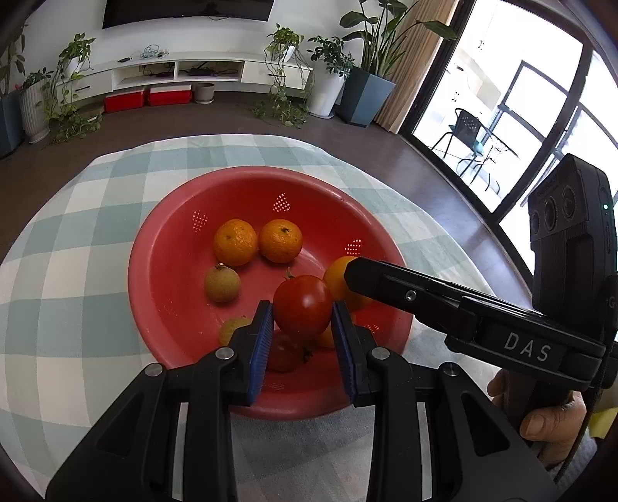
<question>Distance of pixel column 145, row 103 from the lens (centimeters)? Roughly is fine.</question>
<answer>About 132 cm from the camera.</answer>
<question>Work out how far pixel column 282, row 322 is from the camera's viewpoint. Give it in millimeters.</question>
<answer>About 111 mm.</answer>
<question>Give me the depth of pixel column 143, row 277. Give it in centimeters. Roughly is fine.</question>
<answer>Around 11 cm.</answer>
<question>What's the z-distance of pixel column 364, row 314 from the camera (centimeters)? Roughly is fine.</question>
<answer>Maybe 17 cm.</answer>
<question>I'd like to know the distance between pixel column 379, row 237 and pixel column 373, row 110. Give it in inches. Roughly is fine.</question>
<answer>Best guess: 87 in.</answer>
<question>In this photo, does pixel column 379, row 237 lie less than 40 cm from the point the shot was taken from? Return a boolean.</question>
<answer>True</answer>
